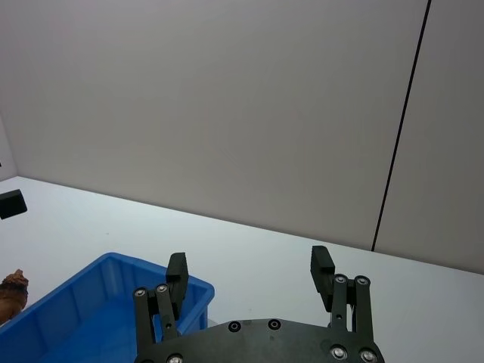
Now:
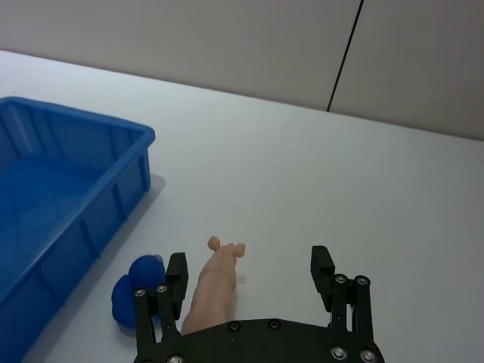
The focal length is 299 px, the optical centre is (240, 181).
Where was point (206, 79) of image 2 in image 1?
[258, 219]
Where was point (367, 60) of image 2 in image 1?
[405, 208]
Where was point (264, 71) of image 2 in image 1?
[309, 214]
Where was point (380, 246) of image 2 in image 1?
out of view
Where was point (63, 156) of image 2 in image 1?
hidden
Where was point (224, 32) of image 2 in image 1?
[275, 184]
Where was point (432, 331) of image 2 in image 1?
out of view
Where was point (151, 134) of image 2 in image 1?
[212, 291]
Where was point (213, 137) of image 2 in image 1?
[264, 279]
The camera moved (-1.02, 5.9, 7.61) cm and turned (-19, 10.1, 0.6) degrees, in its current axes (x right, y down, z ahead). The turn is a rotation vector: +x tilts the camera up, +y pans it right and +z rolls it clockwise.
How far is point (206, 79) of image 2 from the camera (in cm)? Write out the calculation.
Match in image 1: (258, 219)
Lens distortion: small
With the camera's turn undone = (258, 219) rotated by (19, -10.1, -0.6) degrees = (204, 119)
Shift in y = 119 - 79 = 40 px
Pixels from centre = 119 - 181 = -62 px
Depth = (focal length × move down - pixels from centre × move ahead) / shift = (299 × 5.9 - (-62) × 7.61) / 40 = (1764.1 - (-471.82)) / 40 = 2235.92 / 40 = 55.9 cm
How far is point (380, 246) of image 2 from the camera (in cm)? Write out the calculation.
Match in image 1: out of view, so can't triangulate
Depth ≈ 31.3 cm
